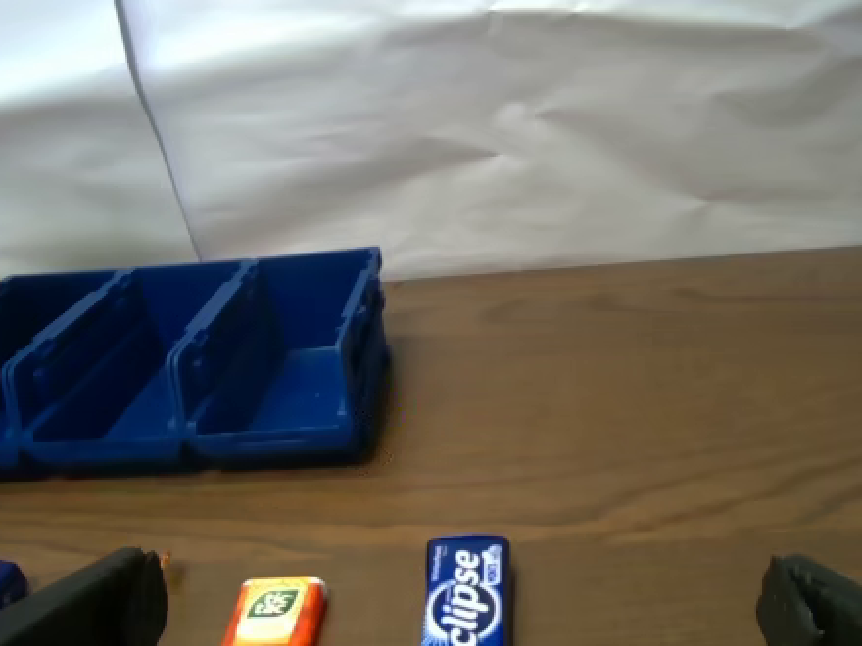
Operator: Say whether the blue pack at (465, 643) appears up or down from the blue box at (187, 363) in the image.
(a) down
(b) up
Robot: (a)
Operator: Which side of the image would the blue box at (187, 363) move toward on its way to the blue pack at (465, 643), the left or the right?
(a) right
(b) left
Robot: (a)
Operator: In this wrist-camera image, is the blue box at (187, 363) farther from the camera than the blue pack at (465, 643) or closer to it?
(a) closer
(b) farther
Robot: (b)
